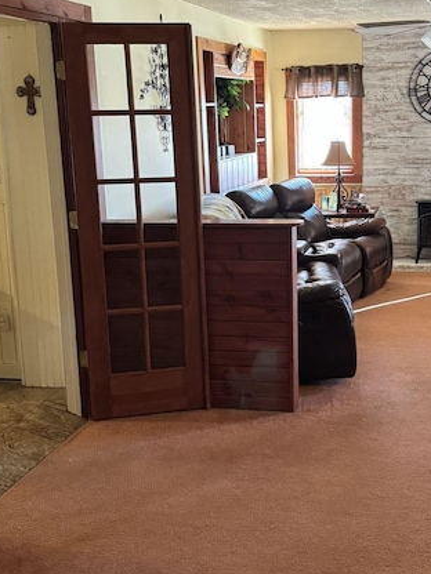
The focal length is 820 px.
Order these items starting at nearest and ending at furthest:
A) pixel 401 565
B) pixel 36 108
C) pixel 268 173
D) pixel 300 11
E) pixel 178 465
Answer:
pixel 401 565 → pixel 178 465 → pixel 36 108 → pixel 300 11 → pixel 268 173

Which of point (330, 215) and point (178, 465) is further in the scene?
point (330, 215)

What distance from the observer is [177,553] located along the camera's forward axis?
3.17 metres

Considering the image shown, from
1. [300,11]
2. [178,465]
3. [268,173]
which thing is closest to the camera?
[178,465]

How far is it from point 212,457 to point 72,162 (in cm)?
165

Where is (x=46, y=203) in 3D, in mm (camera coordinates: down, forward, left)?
(-482, 4771, 964)

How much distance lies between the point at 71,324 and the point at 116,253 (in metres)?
0.47

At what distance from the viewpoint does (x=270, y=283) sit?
14.5 ft

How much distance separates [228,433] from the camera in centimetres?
427

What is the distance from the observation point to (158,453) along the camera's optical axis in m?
4.08

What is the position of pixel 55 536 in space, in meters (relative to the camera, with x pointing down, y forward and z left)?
(1.00, 3.38, 0.63)

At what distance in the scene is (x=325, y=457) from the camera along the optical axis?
12.9 ft

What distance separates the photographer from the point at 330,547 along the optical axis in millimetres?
3128

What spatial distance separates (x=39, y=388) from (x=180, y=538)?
2081mm

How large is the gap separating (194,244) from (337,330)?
3.47ft

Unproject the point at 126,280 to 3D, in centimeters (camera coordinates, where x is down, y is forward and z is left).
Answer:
(-4, 443, 47)

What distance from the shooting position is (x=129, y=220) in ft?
14.6

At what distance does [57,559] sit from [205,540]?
1.84 feet

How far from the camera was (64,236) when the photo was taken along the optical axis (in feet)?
14.4

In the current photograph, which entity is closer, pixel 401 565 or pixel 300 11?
pixel 401 565

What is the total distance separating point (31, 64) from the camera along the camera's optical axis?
15.1ft

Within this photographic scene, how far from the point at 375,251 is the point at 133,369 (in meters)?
3.22

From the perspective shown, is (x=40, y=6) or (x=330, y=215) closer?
(x=40, y=6)
